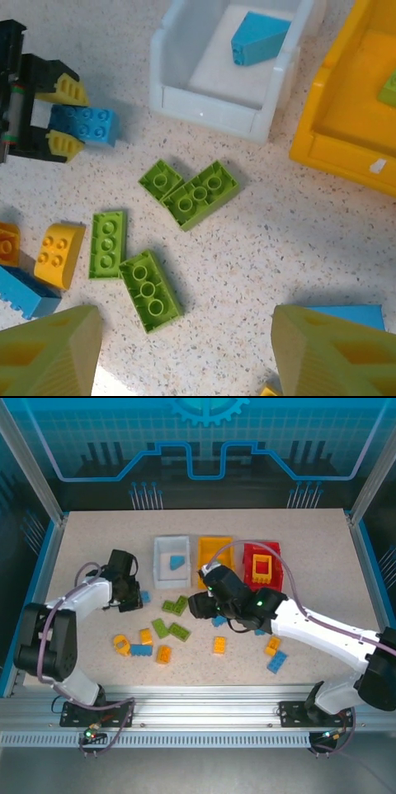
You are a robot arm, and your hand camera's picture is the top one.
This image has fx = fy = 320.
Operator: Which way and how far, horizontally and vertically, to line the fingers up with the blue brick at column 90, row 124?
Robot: 8.7 centimetres left and 0.4 centimetres up, then it's aligned.
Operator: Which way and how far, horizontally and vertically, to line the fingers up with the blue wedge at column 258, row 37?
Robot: 7.2 centimetres right and 7.7 centimetres up, then it's aligned.
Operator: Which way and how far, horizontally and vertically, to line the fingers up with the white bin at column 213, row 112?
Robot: 2.6 centimetres right and 1.6 centimetres up, then it's aligned.
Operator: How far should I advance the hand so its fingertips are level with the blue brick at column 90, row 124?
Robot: Estimated 23.1 centimetres.
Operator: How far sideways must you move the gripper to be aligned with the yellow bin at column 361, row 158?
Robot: 13.5 centimetres right, approximately.
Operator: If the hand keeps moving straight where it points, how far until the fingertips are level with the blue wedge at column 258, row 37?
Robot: I'd say 27.8 centimetres.
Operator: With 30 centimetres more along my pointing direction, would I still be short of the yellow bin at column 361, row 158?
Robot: No.
